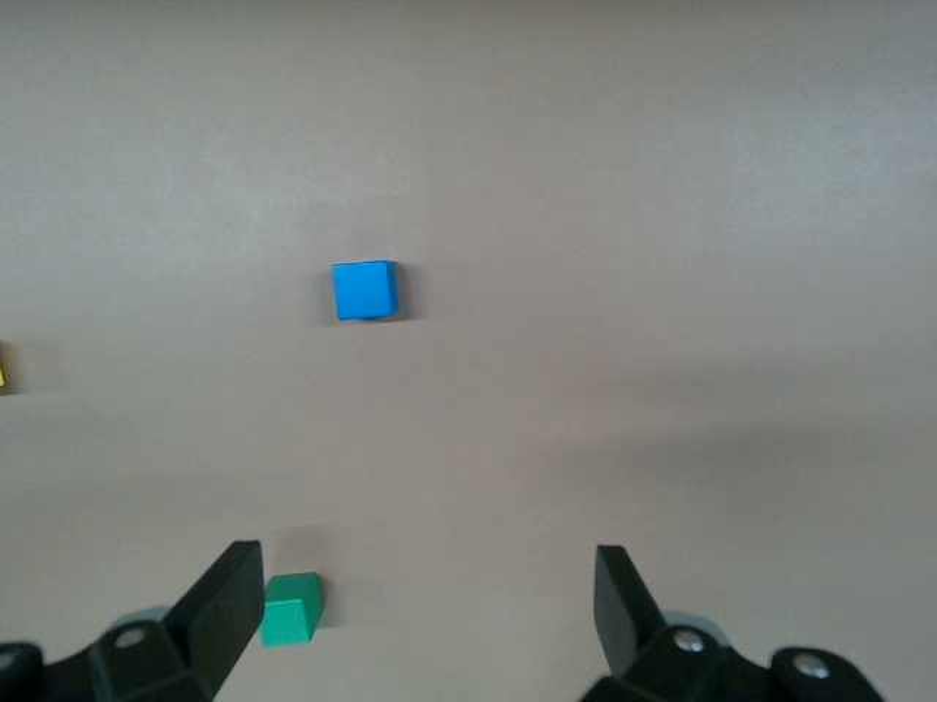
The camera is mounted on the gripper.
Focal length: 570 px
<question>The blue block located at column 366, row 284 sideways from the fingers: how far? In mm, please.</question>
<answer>79 mm left</answer>
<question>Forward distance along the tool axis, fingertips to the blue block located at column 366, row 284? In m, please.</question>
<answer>0.350 m</answer>
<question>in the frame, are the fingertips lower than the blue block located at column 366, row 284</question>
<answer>yes</answer>
